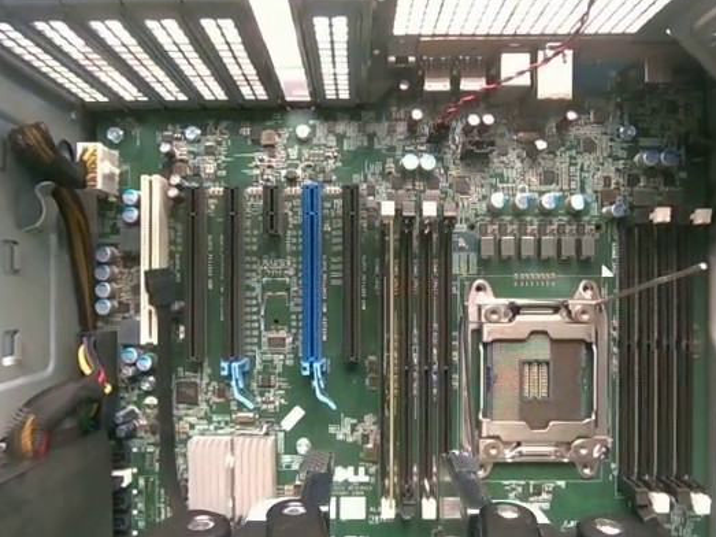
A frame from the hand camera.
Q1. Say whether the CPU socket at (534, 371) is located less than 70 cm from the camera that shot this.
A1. yes

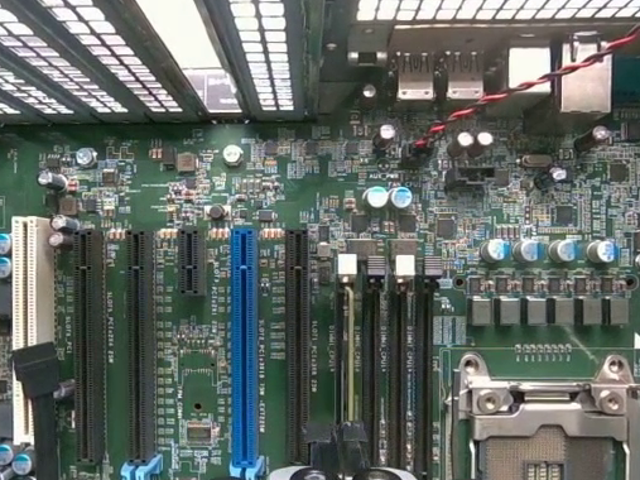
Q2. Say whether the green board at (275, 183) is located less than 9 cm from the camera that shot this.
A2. no

